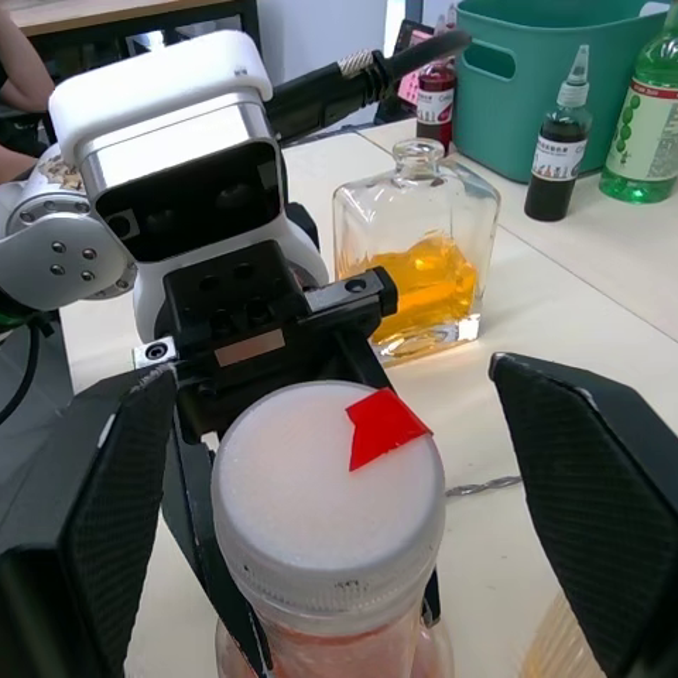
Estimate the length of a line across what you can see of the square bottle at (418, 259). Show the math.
Actual size ≈ 14.3 cm
Edges: (413, 138), (423, 354)
Size in pixels = sqrt((423 - 413)^2 + (354 - 138)^2) = 216 px
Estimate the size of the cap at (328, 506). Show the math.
Actual size ≈ 3.9 cm
Edges: (328, 382), (328, 634)
Size in pixels = 634 - 382 = 252 px
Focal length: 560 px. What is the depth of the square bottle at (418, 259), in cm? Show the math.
Distance from the camera = focal length * actual size / size in pixels = 560 * 14.3 / 216 = 37.1 cm
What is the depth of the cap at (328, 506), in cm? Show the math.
Distance from the camera = focal length * actual size / size in pixels = 560 * 3.9 / 252 = 8.7 cm
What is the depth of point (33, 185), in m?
0.221
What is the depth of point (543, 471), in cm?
8.7
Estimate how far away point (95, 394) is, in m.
0.083
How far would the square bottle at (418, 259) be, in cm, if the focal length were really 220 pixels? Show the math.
Distance from the camera = focal length * actual size / size in pixels = 220 * 14.3 / 216 = 14.6 cm
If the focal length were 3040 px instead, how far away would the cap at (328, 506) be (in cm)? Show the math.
Distance from the camera = focal length * actual size / size in pixels = 3040 * 3.9 / 252 = 47.0 cm
